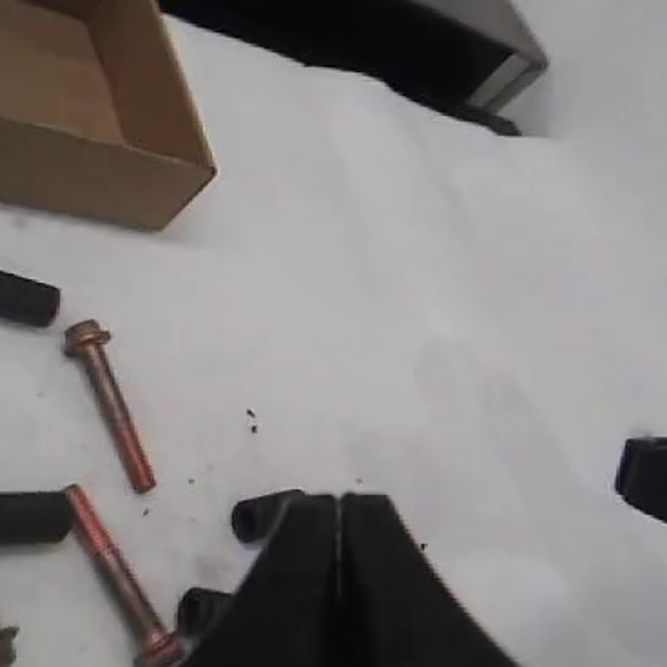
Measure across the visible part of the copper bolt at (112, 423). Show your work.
Physical span ≈ 6.9 cm
Endpoints: (81, 324), (132, 486)
Apparent span = sqrt((132 - 81)^2 + (486 - 324)^2) = 170 px
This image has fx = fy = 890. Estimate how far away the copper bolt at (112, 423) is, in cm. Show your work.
Depth = focal length * physical span / apparent span = 890 * 6.9 / 170 = 36.1 cm
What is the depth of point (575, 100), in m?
0.945
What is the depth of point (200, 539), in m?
0.363
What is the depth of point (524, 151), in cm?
92.2
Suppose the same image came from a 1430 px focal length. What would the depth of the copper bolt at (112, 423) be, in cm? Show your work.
Depth = focal length * physical span / apparent span = 1430 * 6.9 / 170 = 58.0 cm
